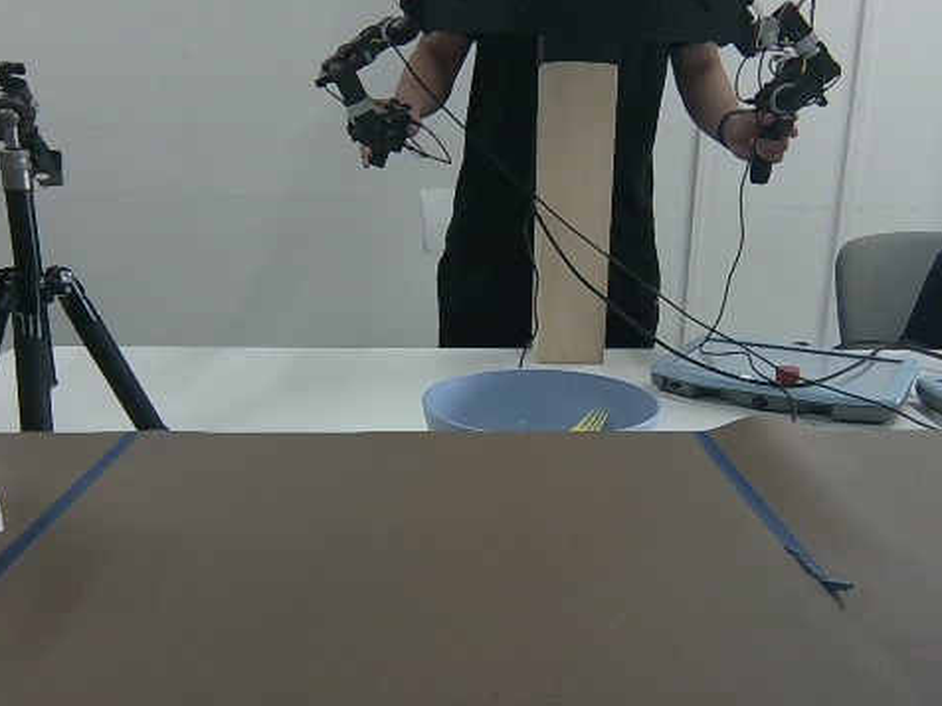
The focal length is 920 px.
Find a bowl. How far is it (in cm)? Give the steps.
Pixel: (515, 400)
Endpoints: (424, 399), (656, 399)
Span in pixels = 656 - 424 = 232 px
Physical span ≈ 19.4 cm
Depth = focal length × physical span / span in pixels = 920 × 19.4 / 232 = 76.9 cm
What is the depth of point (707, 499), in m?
0.548
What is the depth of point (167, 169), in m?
2.322
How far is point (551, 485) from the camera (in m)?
0.562
